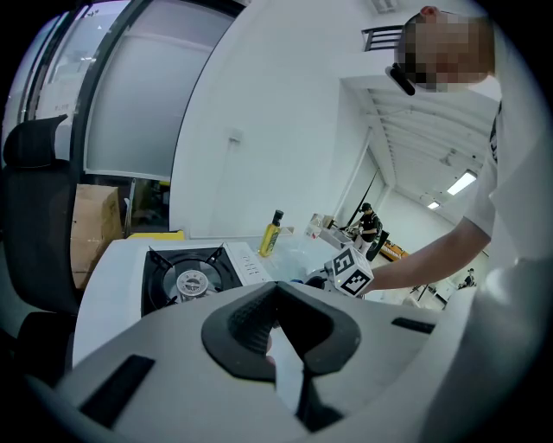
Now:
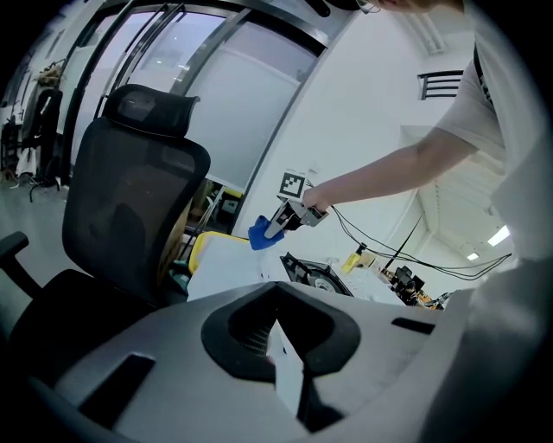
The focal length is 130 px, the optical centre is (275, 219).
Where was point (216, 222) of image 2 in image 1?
[161, 218]
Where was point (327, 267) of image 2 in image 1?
[218, 251]
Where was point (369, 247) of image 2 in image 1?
[323, 212]
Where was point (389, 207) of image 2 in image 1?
[337, 167]
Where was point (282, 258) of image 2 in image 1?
[147, 253]
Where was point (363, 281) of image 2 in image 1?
[299, 252]
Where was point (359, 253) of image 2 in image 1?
[275, 224]
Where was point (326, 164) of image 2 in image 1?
[249, 130]
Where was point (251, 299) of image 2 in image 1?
on the gripper
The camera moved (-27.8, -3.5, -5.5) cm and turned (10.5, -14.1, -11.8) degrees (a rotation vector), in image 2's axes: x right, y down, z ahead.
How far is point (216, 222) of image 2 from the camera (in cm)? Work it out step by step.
Match in image 1: (161, 218)
Lens distortion: too large to triangulate
Depth by eye ≈ 184.7 cm
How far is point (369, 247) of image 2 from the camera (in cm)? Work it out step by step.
Match in image 1: (323, 212)
Lens distortion: too large to triangulate
Depth by eye ≈ 172.5 cm
